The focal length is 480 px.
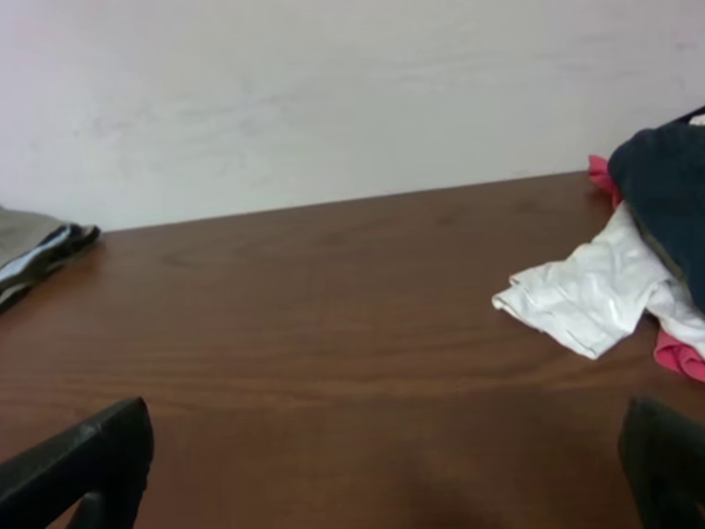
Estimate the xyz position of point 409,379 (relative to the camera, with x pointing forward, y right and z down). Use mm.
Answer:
(335, 40, 81)

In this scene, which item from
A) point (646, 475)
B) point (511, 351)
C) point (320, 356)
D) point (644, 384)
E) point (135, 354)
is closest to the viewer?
point (646, 475)

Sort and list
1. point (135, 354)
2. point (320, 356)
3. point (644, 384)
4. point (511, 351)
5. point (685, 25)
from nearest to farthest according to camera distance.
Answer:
point (644, 384) < point (511, 351) < point (320, 356) < point (135, 354) < point (685, 25)

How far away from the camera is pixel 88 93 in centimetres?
60.1

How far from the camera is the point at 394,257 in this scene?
482 millimetres

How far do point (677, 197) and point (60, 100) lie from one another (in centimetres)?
67.9

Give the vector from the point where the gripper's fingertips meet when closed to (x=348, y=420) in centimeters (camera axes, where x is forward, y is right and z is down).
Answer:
(22.0, -0.8, 6.9)

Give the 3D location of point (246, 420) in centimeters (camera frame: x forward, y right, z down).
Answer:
(33.3, -7.3, 10.8)

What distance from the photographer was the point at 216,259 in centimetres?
55.7

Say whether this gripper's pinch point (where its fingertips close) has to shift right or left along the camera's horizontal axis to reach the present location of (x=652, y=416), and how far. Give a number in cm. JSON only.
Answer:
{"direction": "right", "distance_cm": 4.8}

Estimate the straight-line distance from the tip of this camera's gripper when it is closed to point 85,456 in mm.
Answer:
51

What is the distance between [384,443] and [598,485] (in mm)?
122

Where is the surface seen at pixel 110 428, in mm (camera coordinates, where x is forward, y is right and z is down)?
(85, -42, 28)

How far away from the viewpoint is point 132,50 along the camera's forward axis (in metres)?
0.567

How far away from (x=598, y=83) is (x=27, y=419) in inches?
25.10

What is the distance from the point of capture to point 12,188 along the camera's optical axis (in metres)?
0.692

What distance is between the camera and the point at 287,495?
0.908 ft

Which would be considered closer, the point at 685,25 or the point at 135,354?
the point at 135,354

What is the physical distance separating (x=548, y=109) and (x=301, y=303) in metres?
0.364

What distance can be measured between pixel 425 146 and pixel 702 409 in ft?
1.348

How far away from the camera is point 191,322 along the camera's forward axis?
454mm

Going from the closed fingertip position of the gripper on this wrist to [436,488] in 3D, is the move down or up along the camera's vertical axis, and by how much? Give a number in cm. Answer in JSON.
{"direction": "down", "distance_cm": 8.9}

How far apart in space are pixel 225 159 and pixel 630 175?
46.9cm

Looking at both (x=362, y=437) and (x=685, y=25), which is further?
(x=685, y=25)

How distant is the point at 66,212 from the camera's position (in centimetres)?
70.2

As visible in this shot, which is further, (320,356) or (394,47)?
(394,47)

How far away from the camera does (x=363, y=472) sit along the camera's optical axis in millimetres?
279
